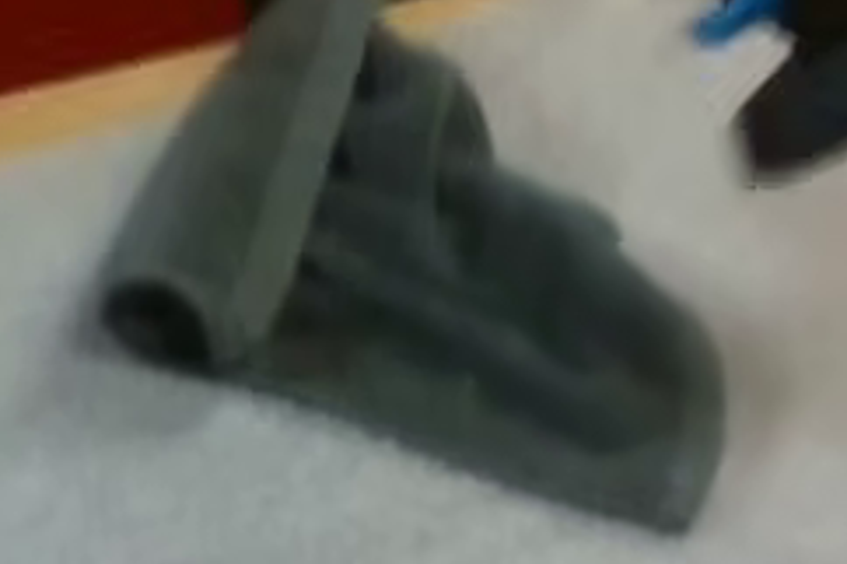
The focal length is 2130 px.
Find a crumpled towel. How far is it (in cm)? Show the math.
Location: (425, 253)
Edge pixels: (172, 134), (709, 336)
Apparent size = √((709 − 172)² + (336 − 134)²) = 574 px
Actual size ≈ 17.5 cm
Depth = focal length × actual size / apparent size = 2130 × 17.5 / 574 = 64.9 cm
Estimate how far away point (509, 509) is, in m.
0.56
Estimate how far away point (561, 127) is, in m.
0.70
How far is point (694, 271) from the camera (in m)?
0.65
